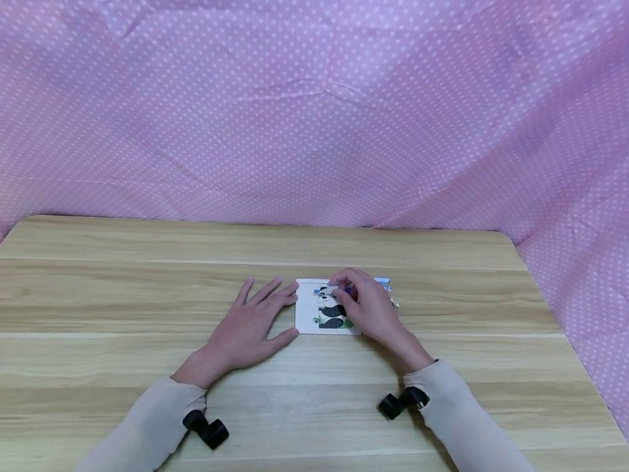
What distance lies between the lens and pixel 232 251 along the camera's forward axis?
577 millimetres

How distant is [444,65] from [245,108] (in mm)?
257

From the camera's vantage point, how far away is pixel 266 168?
0.48 metres

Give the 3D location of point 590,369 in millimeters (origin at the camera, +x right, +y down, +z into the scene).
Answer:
(446, 239, 495)

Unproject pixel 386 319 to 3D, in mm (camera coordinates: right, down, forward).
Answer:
(107, 138, 449)

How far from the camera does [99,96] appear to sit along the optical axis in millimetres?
413

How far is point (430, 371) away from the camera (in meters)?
0.40

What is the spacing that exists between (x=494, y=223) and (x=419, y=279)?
24.9 centimetres

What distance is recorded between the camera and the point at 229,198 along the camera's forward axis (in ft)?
1.79

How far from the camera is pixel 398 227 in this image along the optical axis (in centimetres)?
66.1

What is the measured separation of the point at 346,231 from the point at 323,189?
15.3 cm

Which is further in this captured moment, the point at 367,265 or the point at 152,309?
the point at 367,265

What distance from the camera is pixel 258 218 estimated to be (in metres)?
0.61

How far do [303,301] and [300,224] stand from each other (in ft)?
0.62

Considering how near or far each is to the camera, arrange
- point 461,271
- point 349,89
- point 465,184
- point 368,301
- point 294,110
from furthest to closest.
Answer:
point 461,271 → point 465,184 → point 368,301 → point 294,110 → point 349,89

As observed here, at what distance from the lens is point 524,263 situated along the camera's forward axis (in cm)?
62.8

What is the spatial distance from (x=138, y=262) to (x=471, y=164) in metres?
0.59

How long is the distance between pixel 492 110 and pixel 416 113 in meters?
0.11

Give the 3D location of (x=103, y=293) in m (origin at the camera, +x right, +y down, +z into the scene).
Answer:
(-0.352, 0.106, 0.503)

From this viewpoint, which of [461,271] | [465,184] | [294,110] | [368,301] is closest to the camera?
[294,110]

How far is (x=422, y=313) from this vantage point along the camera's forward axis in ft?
1.75

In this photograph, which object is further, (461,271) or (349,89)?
(461,271)

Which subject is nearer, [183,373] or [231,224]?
[183,373]
